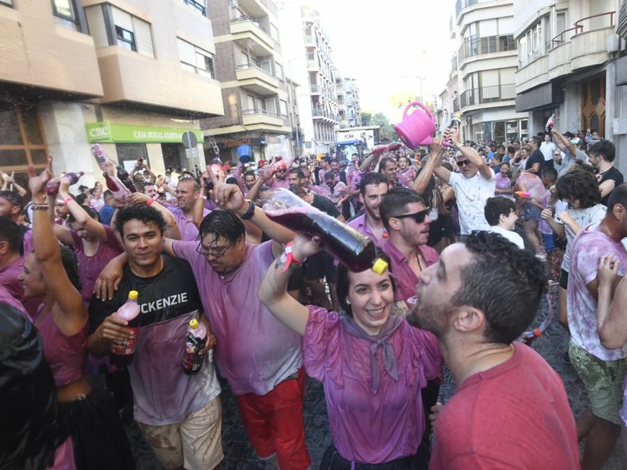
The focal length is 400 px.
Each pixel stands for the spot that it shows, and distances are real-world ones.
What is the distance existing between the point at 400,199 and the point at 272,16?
115 feet

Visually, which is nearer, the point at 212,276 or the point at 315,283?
the point at 212,276

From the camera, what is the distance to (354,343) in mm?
1972

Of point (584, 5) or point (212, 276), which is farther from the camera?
point (584, 5)

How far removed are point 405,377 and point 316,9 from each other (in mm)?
68649

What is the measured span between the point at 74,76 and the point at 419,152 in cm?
1480

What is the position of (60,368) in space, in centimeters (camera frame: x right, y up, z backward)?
(-145, -77, -232)

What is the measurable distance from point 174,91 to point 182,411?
1643 centimetres

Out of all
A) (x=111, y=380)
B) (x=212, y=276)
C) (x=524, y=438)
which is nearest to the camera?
(x=524, y=438)

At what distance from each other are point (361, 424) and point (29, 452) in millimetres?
1465

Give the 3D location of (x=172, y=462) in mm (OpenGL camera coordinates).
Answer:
(-974, -1577, -2769)

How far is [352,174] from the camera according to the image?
9926mm

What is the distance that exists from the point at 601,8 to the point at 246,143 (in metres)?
20.2

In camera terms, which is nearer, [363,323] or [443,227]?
[363,323]

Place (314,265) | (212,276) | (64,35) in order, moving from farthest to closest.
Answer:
(64,35) > (314,265) > (212,276)

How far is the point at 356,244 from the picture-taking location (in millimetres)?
1522

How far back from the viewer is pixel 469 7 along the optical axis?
3260 centimetres

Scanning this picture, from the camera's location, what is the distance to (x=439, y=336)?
1450 mm

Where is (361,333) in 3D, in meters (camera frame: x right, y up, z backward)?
(0.24, -0.49, -1.97)

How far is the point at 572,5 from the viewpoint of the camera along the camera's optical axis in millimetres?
15986

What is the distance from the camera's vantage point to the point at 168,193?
800 centimetres

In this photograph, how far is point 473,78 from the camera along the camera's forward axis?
113ft

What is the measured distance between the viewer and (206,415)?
268cm
